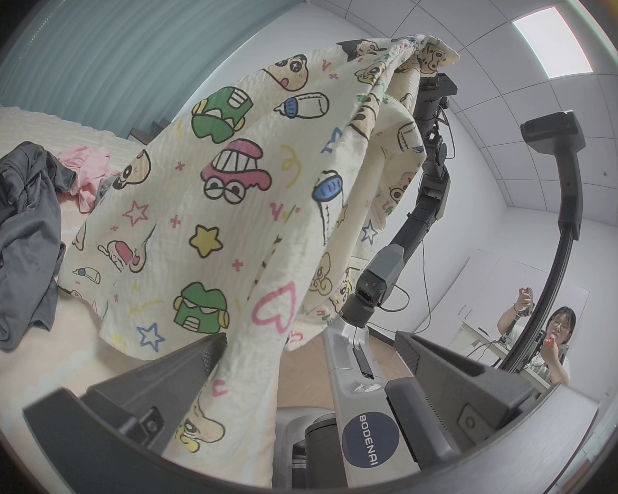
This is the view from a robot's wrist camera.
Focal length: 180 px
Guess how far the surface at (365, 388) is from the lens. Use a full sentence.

In this image, the depth of the surface at (365, 388) is roughly 10.1 inches.

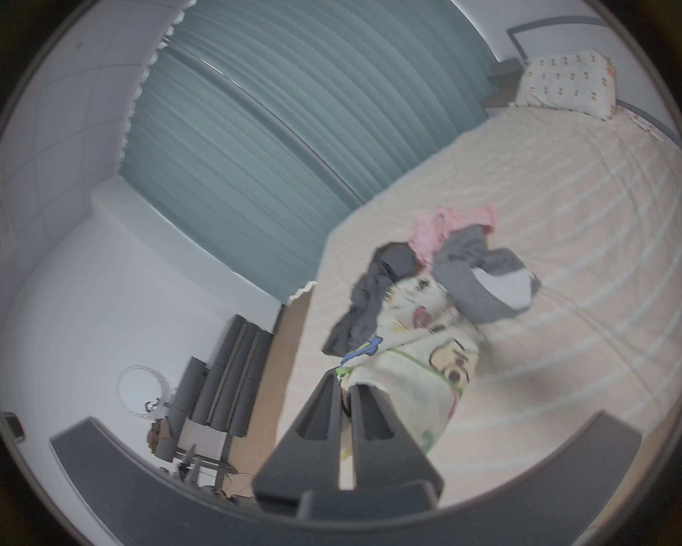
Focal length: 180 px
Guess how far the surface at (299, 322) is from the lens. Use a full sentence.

In this image, the depth of the surface at (299, 322) is roughly 74.6 inches.

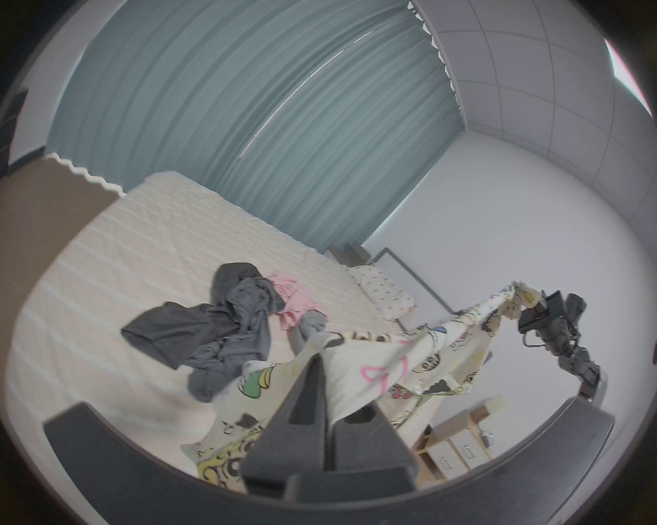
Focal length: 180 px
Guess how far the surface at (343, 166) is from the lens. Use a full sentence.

In this image, the depth of the surface at (343, 166) is roughly 58.3 inches.

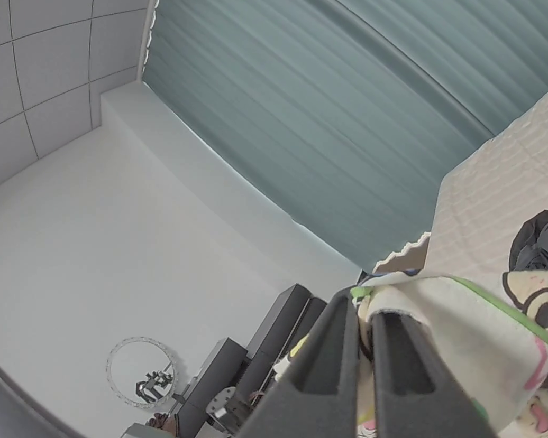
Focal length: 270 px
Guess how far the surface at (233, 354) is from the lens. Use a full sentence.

In this image, the depth of the surface at (233, 354) is roughly 73.3 inches.

